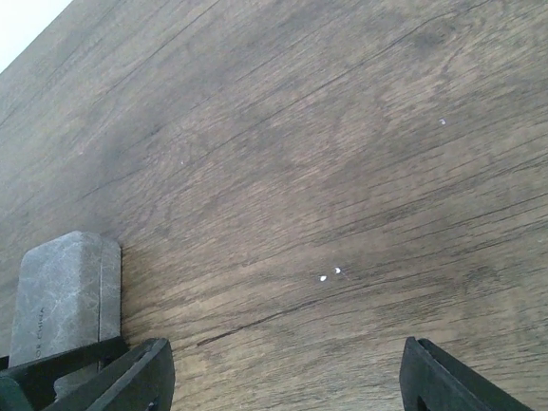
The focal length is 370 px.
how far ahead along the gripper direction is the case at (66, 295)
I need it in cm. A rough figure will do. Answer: Estimated 11 cm.
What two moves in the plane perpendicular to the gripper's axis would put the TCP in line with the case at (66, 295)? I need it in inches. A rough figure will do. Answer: To line the gripper up with the case at (66, 295) in its own frame, it should move 5 in to the left and 2 in down.
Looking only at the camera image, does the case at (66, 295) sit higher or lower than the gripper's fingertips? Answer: The case at (66, 295) is higher in the camera image.
